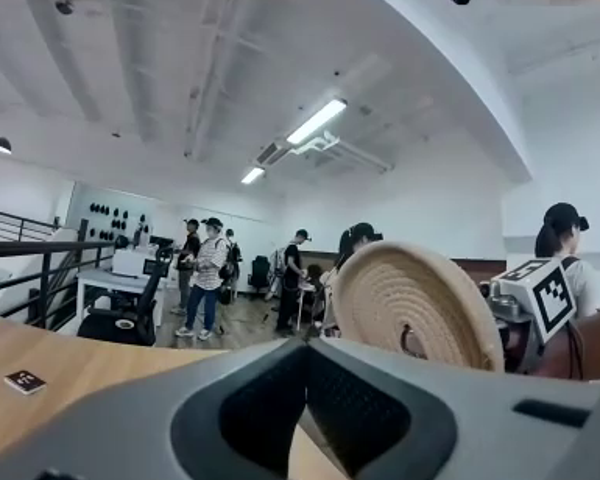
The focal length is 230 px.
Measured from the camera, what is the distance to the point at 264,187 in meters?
6.275

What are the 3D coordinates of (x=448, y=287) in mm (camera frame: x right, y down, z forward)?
(111, 37, 159)

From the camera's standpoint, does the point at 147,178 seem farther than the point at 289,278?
Yes

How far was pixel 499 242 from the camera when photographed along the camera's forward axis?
79.95 inches

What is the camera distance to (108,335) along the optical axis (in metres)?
1.392

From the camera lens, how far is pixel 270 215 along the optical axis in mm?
6372

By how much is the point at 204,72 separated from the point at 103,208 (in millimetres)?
5063

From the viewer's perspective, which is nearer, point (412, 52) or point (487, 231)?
point (412, 52)

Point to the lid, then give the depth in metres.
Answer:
(418,303), 0.192 metres

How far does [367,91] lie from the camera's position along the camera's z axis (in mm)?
2447

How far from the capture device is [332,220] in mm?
4575

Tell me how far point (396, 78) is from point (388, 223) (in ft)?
6.507

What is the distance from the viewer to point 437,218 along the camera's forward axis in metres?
2.712

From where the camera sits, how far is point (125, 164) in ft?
16.659

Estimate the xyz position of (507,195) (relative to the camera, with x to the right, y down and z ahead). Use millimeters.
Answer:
(1968, -395, 1788)

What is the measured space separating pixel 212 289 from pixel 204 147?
140.27 inches

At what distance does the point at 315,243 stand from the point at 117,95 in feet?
16.451
